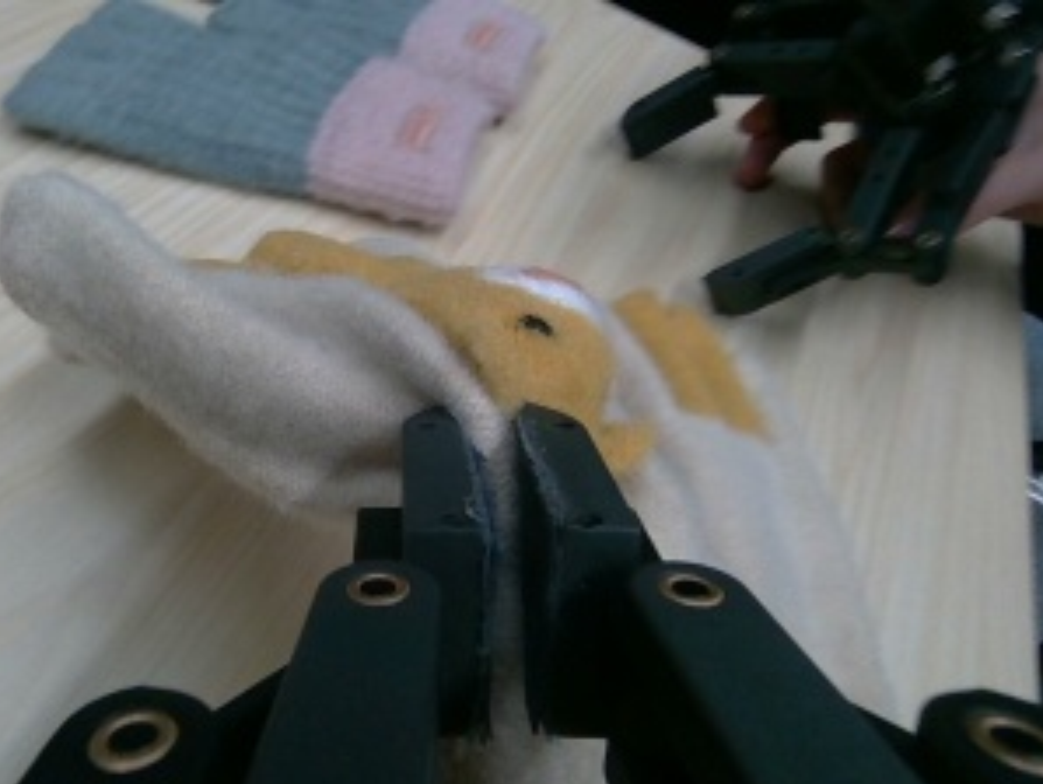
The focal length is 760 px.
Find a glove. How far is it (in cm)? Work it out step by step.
Position in the image: (334, 127)
Edge pixels: (39, 61), (474, 153)
Size in the image = sqrt((474 - 39)**2 + (153 - 61)**2) = 445 px
True size ~ 15.6 cm
Depth = focal length * true size / size in the image = 760 * 15.6 / 445 = 26.6 cm
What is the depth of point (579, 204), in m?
0.305
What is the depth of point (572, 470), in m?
0.091
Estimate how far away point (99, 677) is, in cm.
16.3
